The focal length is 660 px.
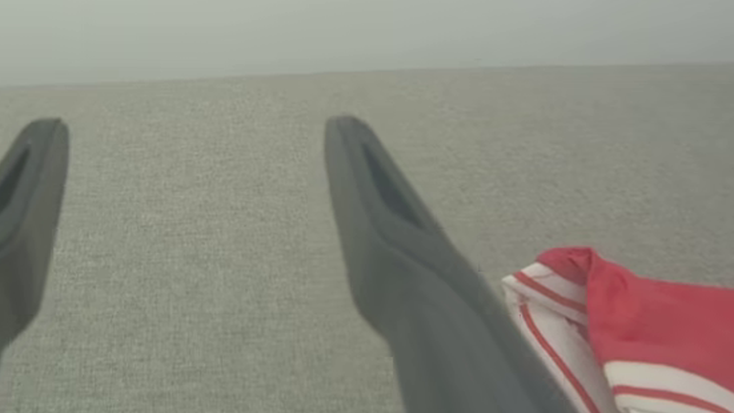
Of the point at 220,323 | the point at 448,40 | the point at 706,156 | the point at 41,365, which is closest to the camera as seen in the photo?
the point at 41,365

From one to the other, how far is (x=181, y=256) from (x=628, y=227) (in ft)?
0.756

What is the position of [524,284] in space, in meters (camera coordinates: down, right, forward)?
(0.031, 0.063, 0.303)

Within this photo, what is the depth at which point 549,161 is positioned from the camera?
0.427 metres

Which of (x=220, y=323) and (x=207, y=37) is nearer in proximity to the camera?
(x=220, y=323)

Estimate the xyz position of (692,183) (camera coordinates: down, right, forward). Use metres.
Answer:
(-0.016, 0.182, 0.422)

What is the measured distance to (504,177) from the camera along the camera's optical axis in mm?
409

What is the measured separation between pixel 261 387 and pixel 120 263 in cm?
9.7

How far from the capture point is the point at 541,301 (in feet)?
1.020

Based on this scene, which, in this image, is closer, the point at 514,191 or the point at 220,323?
the point at 220,323

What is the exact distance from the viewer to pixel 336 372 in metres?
0.284

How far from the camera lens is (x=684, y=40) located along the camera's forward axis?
787mm

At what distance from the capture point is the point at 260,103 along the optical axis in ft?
1.552

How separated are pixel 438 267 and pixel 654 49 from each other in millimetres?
790

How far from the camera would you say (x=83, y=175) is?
1.217 ft

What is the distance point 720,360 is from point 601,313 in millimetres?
56

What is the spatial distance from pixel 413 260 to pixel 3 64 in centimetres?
67.2

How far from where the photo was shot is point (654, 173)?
428 millimetres

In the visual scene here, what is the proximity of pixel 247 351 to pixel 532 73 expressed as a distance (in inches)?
14.12

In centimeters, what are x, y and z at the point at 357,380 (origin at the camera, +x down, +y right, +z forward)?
(6.8, -0.5, 28.3)

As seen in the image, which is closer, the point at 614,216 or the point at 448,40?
the point at 614,216

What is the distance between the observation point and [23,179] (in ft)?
0.272

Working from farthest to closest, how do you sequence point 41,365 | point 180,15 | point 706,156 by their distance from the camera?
point 180,15, point 706,156, point 41,365
